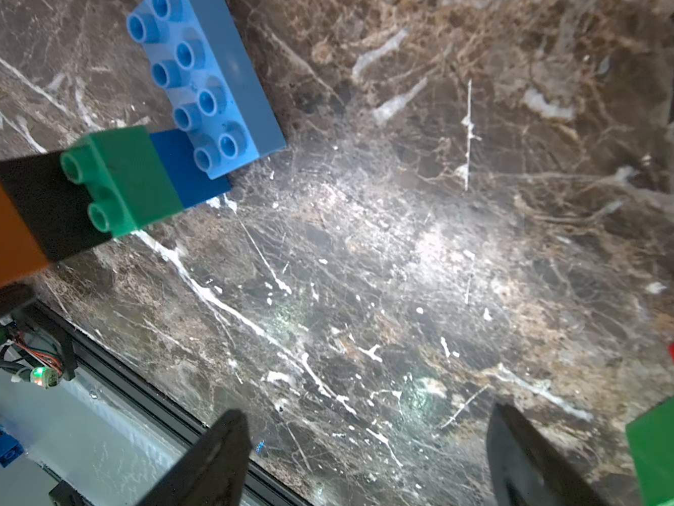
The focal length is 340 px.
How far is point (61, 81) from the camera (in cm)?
18.9
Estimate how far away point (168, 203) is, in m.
0.13
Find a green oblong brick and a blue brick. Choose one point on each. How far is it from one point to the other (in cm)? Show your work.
Green oblong brick: pixel (114, 163), depth ≈ 11.3 cm
Blue brick: pixel (181, 22), depth ≈ 12.4 cm
Offset across the image ≈ 5.3 cm
Depth offset = 12.4 - 11.3 = 1.1 cm
Distance = √(offset across the image² + depth offset²) = √(5.3² + 1.1²) = 5.4 cm
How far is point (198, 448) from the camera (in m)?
0.08
